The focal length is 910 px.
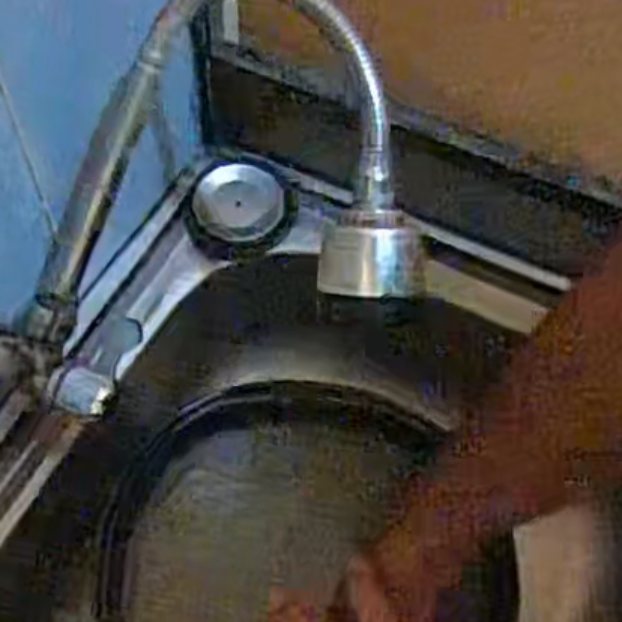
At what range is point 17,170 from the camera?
18.67 inches

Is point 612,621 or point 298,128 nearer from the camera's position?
point 612,621

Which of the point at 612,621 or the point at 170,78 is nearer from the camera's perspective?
the point at 612,621

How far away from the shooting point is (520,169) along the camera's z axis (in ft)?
1.812

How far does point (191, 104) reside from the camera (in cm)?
61.6

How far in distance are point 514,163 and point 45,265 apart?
0.284 metres

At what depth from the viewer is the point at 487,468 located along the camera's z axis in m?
0.576

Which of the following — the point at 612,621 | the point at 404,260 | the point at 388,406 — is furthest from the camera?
the point at 388,406

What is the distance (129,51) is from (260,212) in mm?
147

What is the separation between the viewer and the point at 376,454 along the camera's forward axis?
581mm

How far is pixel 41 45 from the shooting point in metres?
0.527

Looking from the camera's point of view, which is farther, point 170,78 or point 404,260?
point 170,78

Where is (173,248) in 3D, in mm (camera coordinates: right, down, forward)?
(-96, -44, 629)

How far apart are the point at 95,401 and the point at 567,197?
301 mm

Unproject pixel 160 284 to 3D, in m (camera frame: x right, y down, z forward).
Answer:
(-0.103, -0.018, 0.614)

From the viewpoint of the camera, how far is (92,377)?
1.647 ft

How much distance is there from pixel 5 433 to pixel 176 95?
248 mm

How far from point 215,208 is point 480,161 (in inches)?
7.43

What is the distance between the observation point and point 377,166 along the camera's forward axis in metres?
0.427

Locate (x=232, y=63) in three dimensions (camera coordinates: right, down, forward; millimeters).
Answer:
(-53, -165, 600)

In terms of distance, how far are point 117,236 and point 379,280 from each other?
0.263 metres

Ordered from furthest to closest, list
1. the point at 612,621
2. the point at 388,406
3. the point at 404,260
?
the point at 388,406, the point at 612,621, the point at 404,260

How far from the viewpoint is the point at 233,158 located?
0.647 metres
